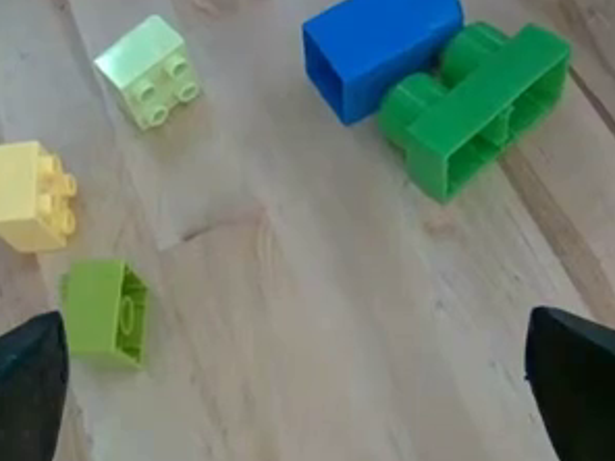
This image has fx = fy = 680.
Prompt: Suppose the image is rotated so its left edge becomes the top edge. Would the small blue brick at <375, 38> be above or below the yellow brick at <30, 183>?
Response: below

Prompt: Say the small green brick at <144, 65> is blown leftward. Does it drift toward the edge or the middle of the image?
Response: the edge

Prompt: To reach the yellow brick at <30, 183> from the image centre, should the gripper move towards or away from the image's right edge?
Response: away from

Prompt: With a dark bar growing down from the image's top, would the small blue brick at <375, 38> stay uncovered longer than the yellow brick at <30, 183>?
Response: no

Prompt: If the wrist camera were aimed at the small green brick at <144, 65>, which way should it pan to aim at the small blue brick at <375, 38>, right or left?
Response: right

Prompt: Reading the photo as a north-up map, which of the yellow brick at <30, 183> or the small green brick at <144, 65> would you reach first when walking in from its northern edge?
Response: the small green brick

